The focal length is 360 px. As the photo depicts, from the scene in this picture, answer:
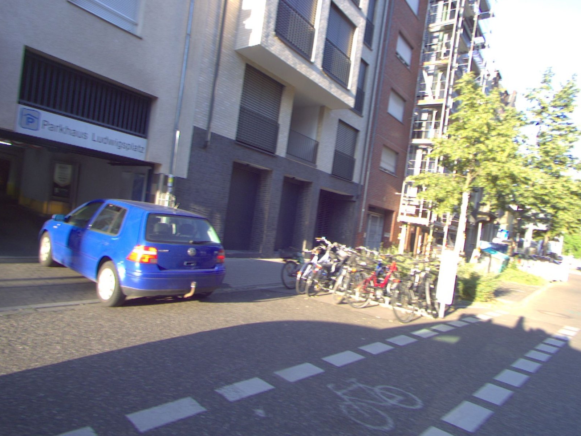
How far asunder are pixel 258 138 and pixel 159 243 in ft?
23.7

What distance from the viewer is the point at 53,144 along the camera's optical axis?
770 centimetres

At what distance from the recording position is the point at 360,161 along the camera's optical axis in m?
16.2

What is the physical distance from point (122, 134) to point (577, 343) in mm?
10114

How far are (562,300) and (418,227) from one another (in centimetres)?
1034

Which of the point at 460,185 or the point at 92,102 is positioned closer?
the point at 92,102

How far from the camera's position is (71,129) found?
25.2 feet

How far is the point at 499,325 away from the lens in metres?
6.95

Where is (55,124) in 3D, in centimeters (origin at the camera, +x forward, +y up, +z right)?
(747, 177, -465)

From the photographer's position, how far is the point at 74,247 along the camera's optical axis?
583 centimetres

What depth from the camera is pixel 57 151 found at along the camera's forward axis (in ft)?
28.9

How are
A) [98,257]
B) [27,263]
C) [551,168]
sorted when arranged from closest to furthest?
[98,257]
[27,263]
[551,168]

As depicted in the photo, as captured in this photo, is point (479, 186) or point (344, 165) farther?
point (344, 165)

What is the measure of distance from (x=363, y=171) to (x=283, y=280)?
9.80 metres

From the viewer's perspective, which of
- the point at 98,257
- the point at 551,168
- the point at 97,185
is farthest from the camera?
the point at 551,168

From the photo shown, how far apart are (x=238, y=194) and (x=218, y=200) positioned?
1.46m

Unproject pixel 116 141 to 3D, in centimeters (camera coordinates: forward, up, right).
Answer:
(835, 165, -389)

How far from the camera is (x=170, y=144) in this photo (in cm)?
914

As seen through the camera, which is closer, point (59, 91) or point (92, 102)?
point (59, 91)

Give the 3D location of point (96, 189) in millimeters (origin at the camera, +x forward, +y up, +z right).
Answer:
(11940, 887, -6194)

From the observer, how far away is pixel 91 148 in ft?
26.2

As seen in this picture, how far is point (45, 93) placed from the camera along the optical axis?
9.21m

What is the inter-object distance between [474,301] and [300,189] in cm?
736
